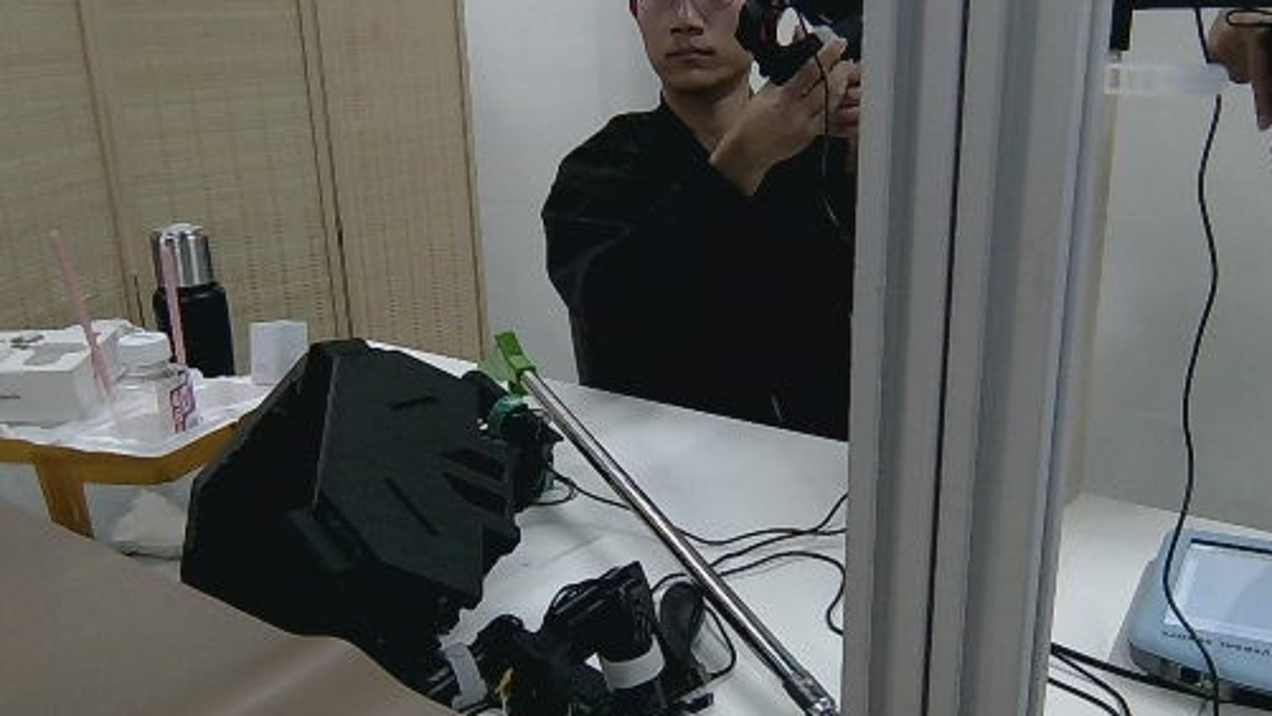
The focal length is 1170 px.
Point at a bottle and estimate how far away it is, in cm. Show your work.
Pixel: (156, 407)
Edge pixels: (154, 333), (154, 440)
Span in the image = 440 - 333 = 107 px
True span: about 9.0 cm
Distance from the camera = focal length * true span / span in the image = 1170 * 9.0 / 107 = 98.4 cm
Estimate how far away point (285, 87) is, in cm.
213.9
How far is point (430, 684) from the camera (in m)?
0.758
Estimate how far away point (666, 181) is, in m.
1.407
